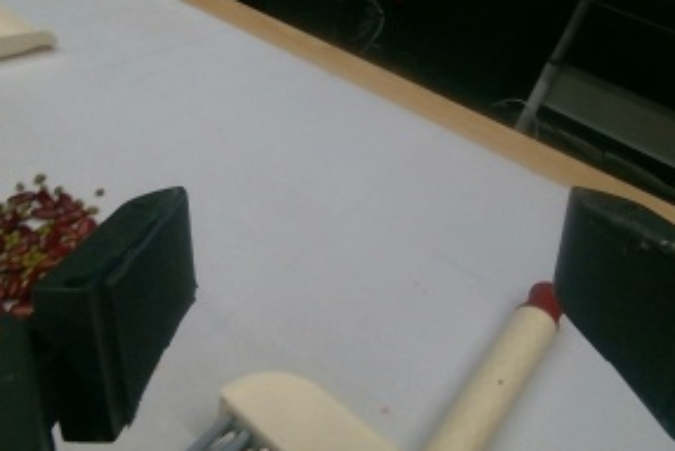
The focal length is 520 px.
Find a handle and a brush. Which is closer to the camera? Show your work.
Handle: at (461, 438), depth ≈ 22.0 cm
Brush: at (289, 438), depth ≈ 19.4 cm
Compare the depths: 19.4 < 22.0
Closer: brush
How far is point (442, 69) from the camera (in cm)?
184.6
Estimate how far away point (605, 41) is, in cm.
144.4
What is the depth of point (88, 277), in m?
0.07
